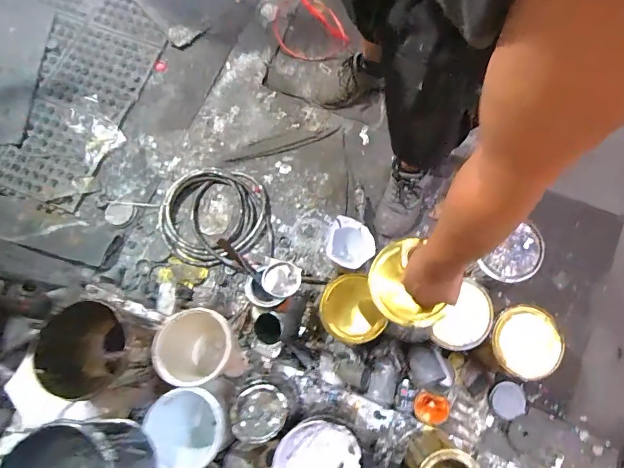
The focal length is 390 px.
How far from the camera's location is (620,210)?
111.0 cm

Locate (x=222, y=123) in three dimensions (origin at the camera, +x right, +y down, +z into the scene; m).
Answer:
(-0.294, -0.372, 1.368)

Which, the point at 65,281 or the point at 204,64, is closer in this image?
the point at 65,281

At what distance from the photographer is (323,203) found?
1.227 metres

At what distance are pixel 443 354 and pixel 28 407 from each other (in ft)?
3.081

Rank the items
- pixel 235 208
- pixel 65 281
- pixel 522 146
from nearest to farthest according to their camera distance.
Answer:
pixel 522 146 < pixel 65 281 < pixel 235 208

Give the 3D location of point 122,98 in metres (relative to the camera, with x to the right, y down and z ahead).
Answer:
(-0.638, -0.462, 1.425)

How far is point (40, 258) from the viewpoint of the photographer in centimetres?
113.6

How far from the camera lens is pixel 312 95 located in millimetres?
1334

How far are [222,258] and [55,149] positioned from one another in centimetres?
72.2

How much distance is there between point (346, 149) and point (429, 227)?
36.8 centimetres

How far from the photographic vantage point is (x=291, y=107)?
4.382 ft

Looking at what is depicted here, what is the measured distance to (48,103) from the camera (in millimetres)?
1434

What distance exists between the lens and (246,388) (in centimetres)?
48.8

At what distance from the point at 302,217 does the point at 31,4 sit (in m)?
1.351

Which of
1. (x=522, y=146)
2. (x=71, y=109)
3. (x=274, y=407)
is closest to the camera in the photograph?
(x=522, y=146)

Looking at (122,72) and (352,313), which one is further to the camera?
(122,72)

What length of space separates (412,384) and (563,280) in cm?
54.1

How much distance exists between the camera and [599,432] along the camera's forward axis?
38.89 inches

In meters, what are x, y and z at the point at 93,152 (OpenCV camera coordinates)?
(-0.712, -0.268, 1.386)

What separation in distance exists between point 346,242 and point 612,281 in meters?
0.806

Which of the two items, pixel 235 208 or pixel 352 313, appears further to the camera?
pixel 235 208

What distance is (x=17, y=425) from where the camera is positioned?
58.9cm
